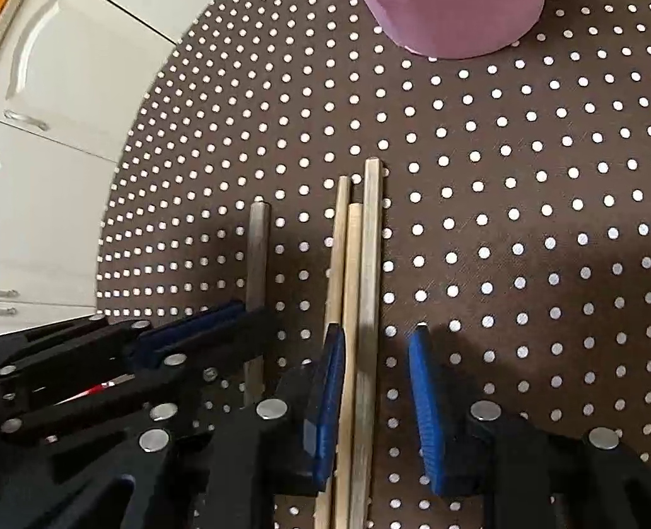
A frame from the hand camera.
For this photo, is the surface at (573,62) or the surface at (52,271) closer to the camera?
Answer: the surface at (573,62)
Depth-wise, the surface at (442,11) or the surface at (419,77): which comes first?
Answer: the surface at (442,11)
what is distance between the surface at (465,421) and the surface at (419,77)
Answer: 0.124 m
